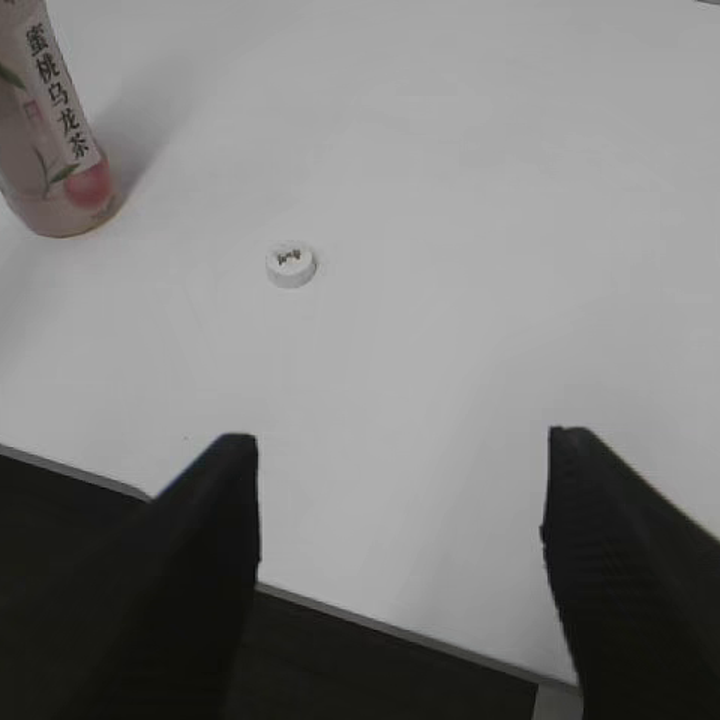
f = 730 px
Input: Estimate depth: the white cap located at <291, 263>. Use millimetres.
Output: about 438 millimetres
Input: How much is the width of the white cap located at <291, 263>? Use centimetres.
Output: about 2.8 centimetres
